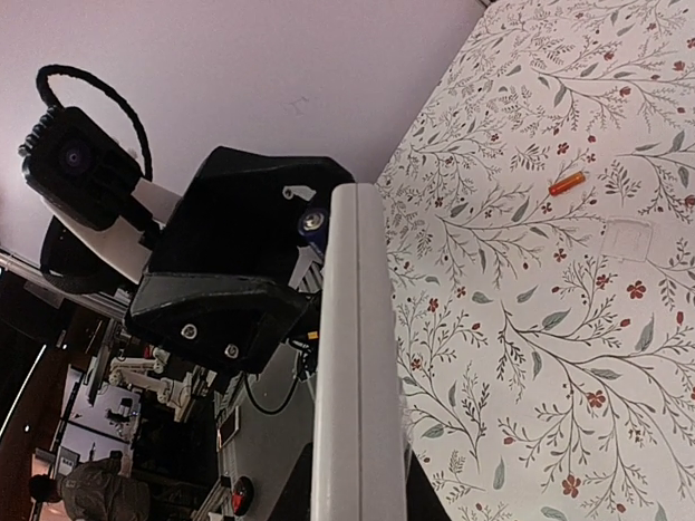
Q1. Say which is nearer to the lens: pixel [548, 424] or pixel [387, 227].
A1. Pixel [548, 424].

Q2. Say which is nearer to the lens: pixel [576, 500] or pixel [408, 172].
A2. Pixel [576, 500].

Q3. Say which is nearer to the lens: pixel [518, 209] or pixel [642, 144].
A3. Pixel [642, 144].

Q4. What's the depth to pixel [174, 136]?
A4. About 0.663 meters.

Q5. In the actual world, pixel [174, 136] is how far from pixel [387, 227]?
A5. About 0.444 meters.

